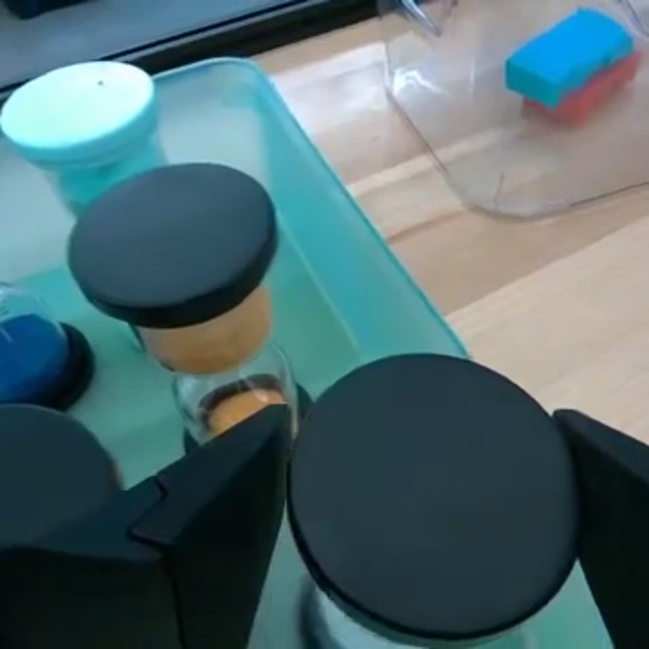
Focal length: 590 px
**If a cord tied at the lens exactly reached the black lid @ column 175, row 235, would it be too short for the black top cap @ column 433, row 484?**
no

**Suppose a bug flipped the camera feed horizontally. Would the black top cap @ column 433, row 484 then show up to the left or right of the black lid?**
left

**Reading the scene right to left like a line of text, which comes first, the black top cap @ column 433, row 484 or the black lid?**
the black top cap

